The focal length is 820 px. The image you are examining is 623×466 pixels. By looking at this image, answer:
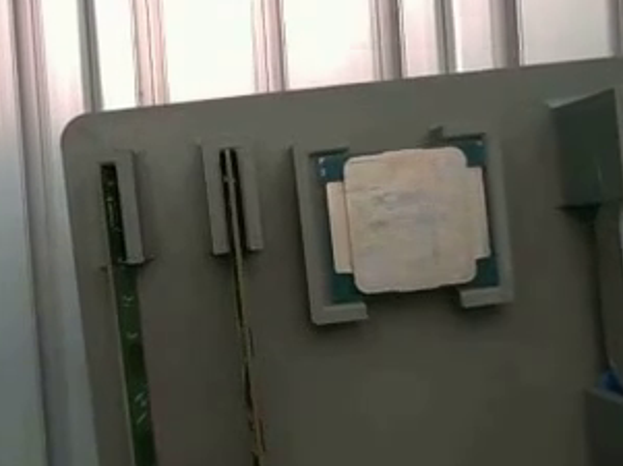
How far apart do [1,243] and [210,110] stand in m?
0.081

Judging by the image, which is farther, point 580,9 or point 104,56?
point 580,9

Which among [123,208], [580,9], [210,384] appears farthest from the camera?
[580,9]

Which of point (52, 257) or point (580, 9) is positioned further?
point (580, 9)

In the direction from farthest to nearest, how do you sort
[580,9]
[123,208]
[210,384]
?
1. [580,9]
2. [210,384]
3. [123,208]

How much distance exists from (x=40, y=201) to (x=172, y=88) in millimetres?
58

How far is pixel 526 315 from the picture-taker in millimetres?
273

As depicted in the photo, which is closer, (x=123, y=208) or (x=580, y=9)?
(x=123, y=208)

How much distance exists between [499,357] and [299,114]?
0.102 metres

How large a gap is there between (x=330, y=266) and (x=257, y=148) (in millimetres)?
44

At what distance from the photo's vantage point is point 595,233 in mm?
272

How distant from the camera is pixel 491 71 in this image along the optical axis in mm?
275

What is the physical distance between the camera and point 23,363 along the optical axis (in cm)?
26.0

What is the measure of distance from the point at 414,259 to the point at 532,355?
0.176 feet

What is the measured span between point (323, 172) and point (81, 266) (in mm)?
83

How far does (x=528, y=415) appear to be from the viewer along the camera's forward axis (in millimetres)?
273

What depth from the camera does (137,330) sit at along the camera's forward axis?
0.252 metres

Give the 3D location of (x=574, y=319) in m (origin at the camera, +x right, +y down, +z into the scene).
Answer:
(0.085, 0.029, 0.276)

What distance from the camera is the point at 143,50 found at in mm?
266

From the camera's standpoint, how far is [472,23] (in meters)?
0.281

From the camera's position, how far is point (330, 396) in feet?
0.865

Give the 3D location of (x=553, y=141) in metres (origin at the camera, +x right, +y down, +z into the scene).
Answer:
(0.078, -0.029, 0.276)

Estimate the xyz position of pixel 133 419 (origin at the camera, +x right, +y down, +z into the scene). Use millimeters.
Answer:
(-54, 57, 242)
